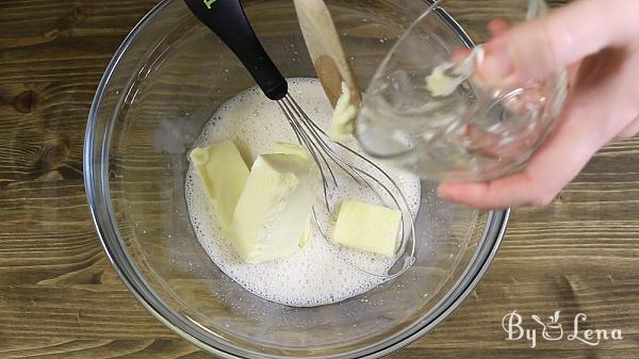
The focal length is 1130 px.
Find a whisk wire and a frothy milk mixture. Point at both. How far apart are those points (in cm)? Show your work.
Whisk wire: pixel (354, 170), depth ≈ 69.2 cm
Frothy milk mixture: pixel (318, 255), depth ≈ 68.3 cm
Difference across the image ≈ 5.5 cm
Depth difference = 69.2 - 68.3 = 0.9 cm
Total distance = √(difference across the image² + depth difference²) = √(5.5² + 0.9²) = 5.6 cm
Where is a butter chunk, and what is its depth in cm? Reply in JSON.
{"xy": [274, 208], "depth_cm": 64.4}
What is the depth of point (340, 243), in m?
0.68
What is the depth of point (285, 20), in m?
0.69
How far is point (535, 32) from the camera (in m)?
0.52
